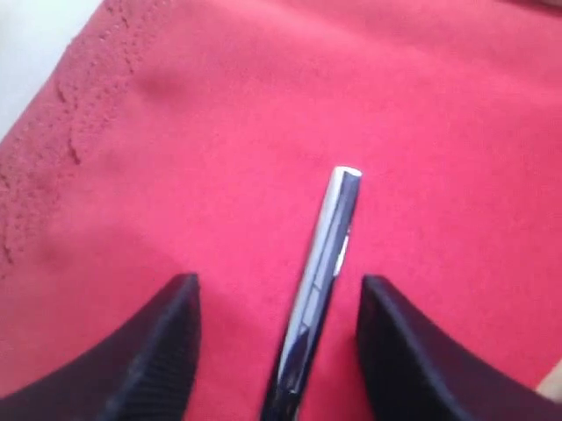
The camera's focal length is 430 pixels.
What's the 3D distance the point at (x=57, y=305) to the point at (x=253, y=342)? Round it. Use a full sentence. Measured in 3D, the distance from the point at (x=57, y=305) to the point at (x=253, y=342) is 6 cm.
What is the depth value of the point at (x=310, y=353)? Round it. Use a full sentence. The depth of the point at (x=310, y=353) is 12 cm.
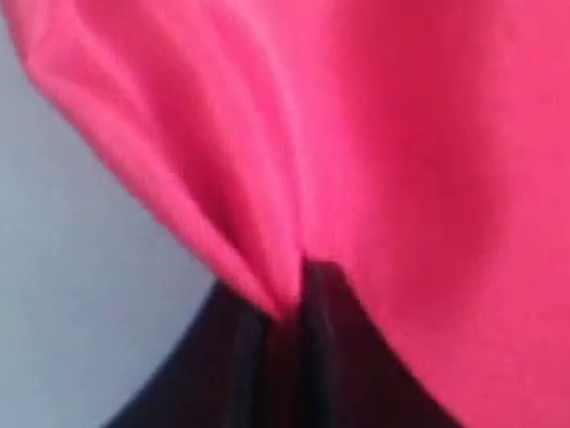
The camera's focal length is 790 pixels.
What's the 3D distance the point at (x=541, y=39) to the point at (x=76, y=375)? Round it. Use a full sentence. Measured in 3D, the distance from the point at (x=541, y=39) to the point at (x=76, y=375) is 11 cm.
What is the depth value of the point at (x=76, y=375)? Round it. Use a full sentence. The depth of the point at (x=76, y=375) is 16 cm.
